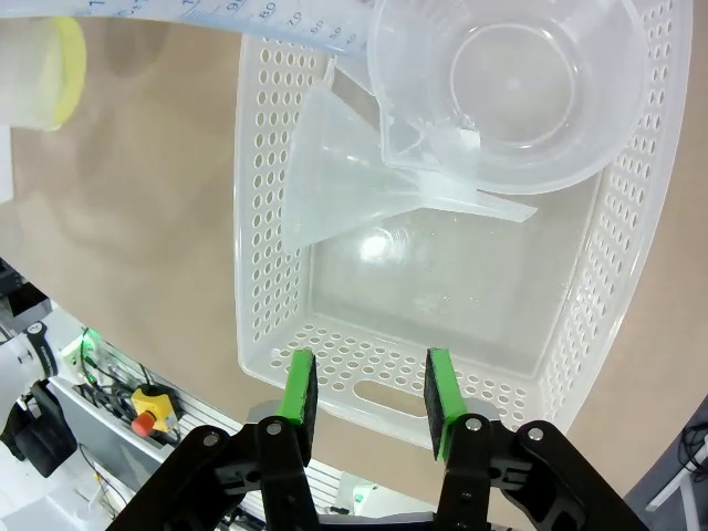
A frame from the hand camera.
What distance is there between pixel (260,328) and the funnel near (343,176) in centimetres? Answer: From pixel (260,328) to the funnel near (343,176) it is 11.8 cm.
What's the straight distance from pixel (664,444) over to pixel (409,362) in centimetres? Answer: Taking depth into account, pixel (664,444) and pixel (409,362) are 23.9 cm apart.
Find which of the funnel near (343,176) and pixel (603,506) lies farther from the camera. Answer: As for the funnel near (343,176) and pixel (603,506), the farther away is the funnel near (343,176).
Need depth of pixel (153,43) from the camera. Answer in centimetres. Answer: In this image, the depth of pixel (153,43) is roughly 28.4 cm.
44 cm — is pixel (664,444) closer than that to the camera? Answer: yes
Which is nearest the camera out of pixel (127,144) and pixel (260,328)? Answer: When pixel (127,144) and pixel (260,328) are compared by distance to the camera, the closer is pixel (260,328).
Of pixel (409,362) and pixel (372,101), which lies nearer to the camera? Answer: Comparing pixel (409,362) with pixel (372,101), the nearer to the camera is pixel (372,101).
